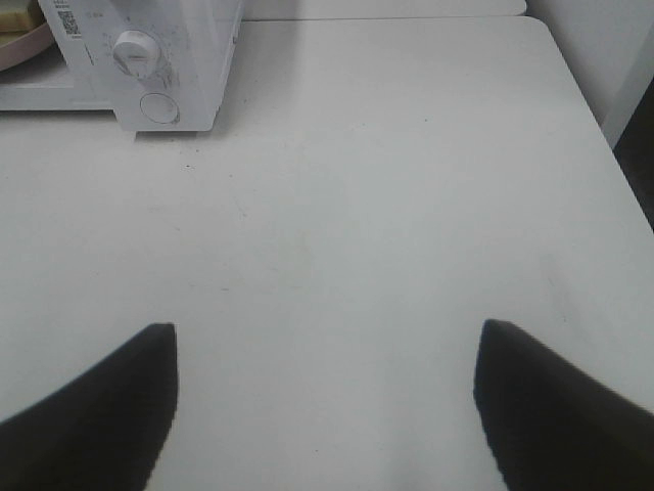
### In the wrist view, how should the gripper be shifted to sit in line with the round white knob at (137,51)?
left 0.15 m and up 0.05 m

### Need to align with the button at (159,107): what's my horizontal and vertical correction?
left 0.15 m and up 0.00 m

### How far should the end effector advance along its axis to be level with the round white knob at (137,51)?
0.36 m

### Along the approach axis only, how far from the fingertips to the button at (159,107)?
0.41 m

